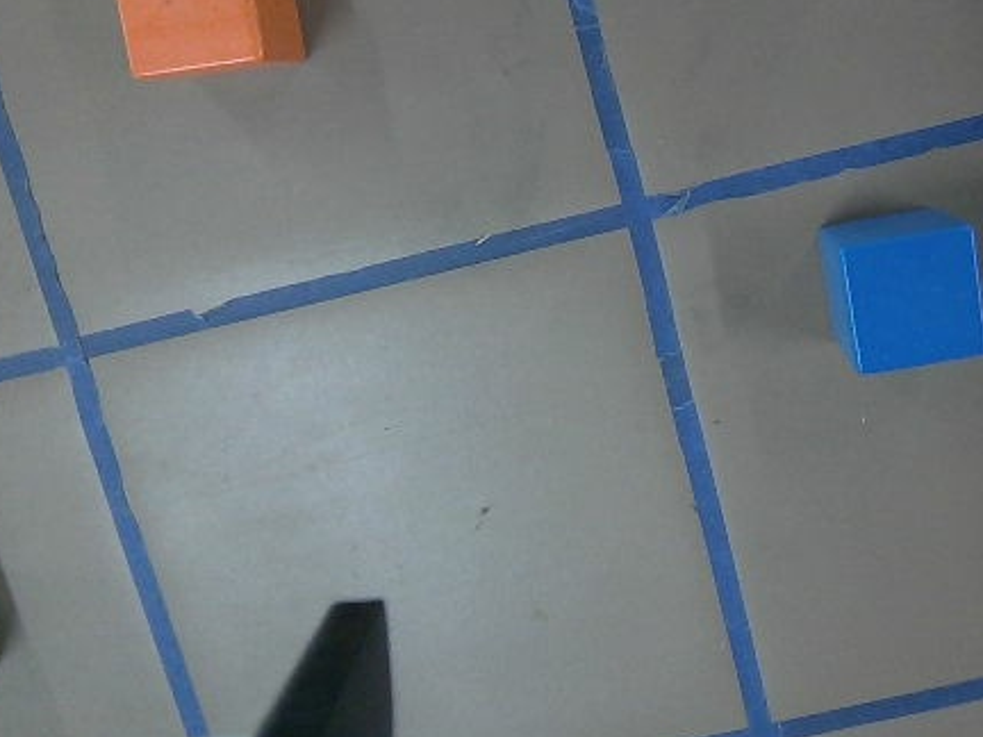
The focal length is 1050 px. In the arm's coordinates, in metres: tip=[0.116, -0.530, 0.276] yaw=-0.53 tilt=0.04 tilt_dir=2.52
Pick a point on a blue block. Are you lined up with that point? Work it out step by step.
Blue block: pixel (902, 271)
Where the gripper would land: (682, 316)
Offset right in the picture ≈ 0.079 m
Offset up in the picture ≈ 0.025 m
Picture right, in the arm's axes = (cos(yaw), sin(yaw)) = (cos(-0.53), sin(-0.53)) = (0.863, -0.506)
Picture up, in the arm's axes = (-sin(yaw), cos(yaw)) = (0.506, 0.863)
Move = offset right × picture right + offset up × picture up = 0.079 × (0.863, -0.506) + 0.025 × (0.506, 0.863) = (0.081, -0.018) m
New position = tip + move = (0.116, -0.530) + (0.081, -0.018) = (0.197, -0.548) m
Distance to move = √(0.081² + (-0.018)²) = 0.083 m
Lined up (within 0.02 m)? 0.083 ≥ 0.02, so no
